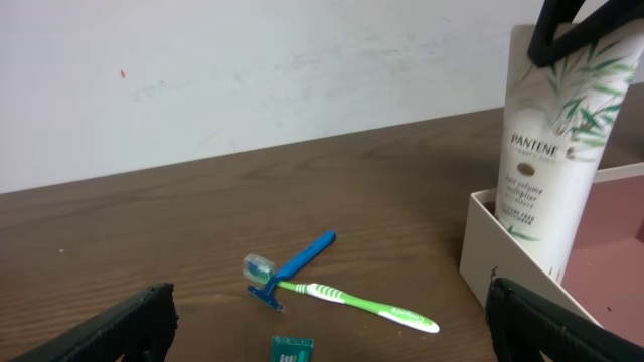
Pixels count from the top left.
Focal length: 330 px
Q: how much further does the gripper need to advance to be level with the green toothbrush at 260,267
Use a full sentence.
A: Depth-wise, along the approach, the green toothbrush at 260,267 lies in front of the fingers by 179 mm.
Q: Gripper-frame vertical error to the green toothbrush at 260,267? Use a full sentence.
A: The gripper's vertical error to the green toothbrush at 260,267, expressed in its own frame, is 145 mm down.
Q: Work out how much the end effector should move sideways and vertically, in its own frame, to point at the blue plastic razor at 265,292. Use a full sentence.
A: The alignment correction needed for the blue plastic razor at 265,292 in gripper coordinates is 56 mm left and 156 mm down.
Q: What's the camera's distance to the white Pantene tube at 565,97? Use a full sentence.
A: The range from the camera to the white Pantene tube at 565,97 is 185 mm.
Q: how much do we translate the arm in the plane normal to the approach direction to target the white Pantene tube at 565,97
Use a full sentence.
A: You point straight at the white Pantene tube at 565,97 after moving 138 mm right and 34 mm up.
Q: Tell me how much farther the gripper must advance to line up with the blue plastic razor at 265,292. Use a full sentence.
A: Measured along the approach axis, the fingertips are short of the blue plastic razor at 265,292 by 159 mm.
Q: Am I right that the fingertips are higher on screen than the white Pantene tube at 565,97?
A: No.
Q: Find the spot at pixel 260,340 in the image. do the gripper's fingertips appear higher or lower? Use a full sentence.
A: In the image, the gripper's fingertips appear higher than the spot at pixel 260,340.
